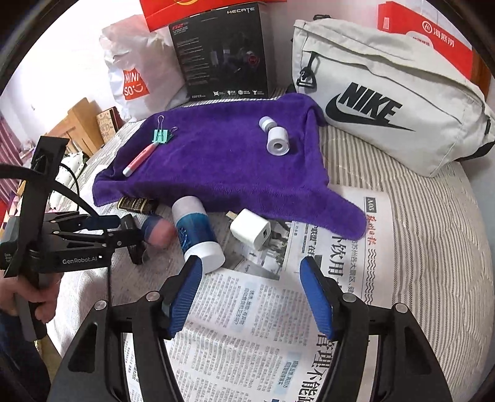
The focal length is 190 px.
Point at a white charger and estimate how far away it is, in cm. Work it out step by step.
Position in the image: (251, 229)
Endpoints: (242, 242), (258, 215)
Span in pixels = √((258 - 242)² + (242 - 215)²) = 31 px
Actual span ≈ 2.9 cm
Distance from the camera = focal length × actual span / span in pixels = 190 × 2.9 / 31 = 17.8 cm
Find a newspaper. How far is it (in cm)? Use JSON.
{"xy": [250, 341], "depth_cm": 13.2}
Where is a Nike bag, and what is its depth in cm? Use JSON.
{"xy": [385, 88], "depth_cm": 17.1}
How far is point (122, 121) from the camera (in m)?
0.655
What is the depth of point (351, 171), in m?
0.228
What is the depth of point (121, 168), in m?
0.272
